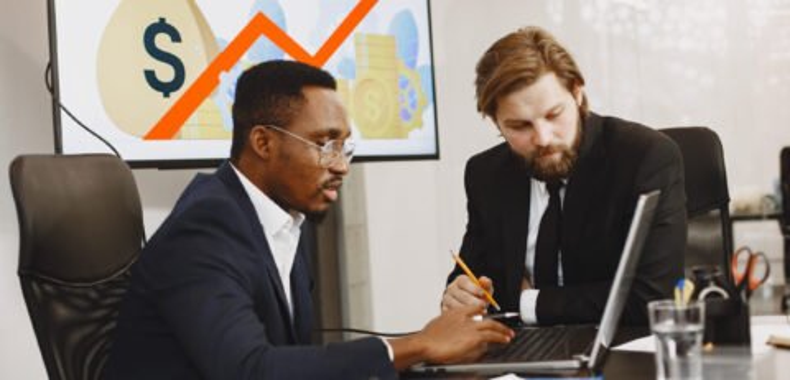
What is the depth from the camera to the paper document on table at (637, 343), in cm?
161.7
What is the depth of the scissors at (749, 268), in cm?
137.1
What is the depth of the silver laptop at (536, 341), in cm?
142.0
